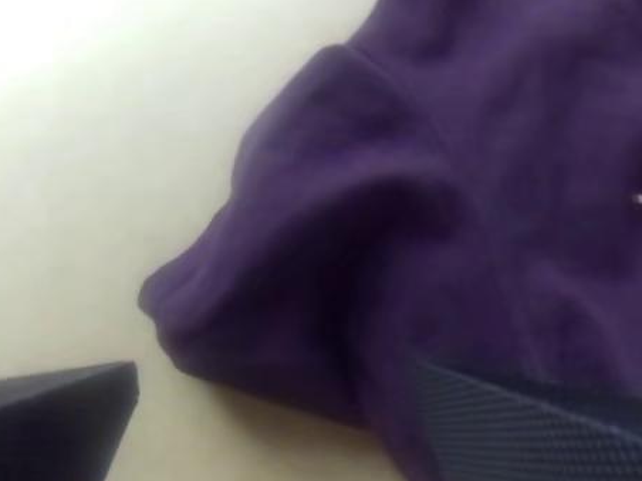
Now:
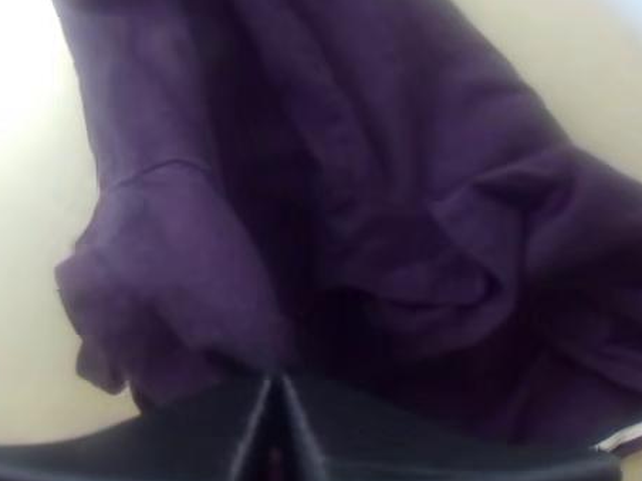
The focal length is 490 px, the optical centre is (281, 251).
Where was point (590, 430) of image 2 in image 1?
out of view
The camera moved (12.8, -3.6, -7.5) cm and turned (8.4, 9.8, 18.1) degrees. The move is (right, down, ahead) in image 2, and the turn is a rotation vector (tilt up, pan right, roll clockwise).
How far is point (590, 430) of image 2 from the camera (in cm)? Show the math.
Same point in image 1: out of view, so can't triangulate
Depth: about 21.7 cm
